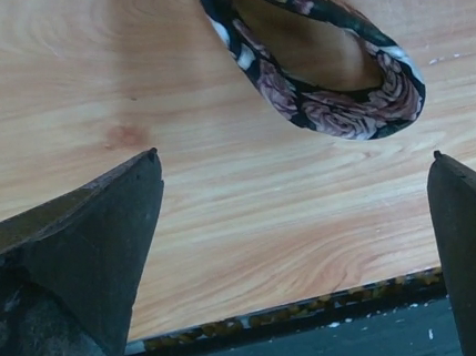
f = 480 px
How far is the rose-printed fabric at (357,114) from the end effector fingertips? (Unit: mm) Answer: I estimate 35 millimetres.
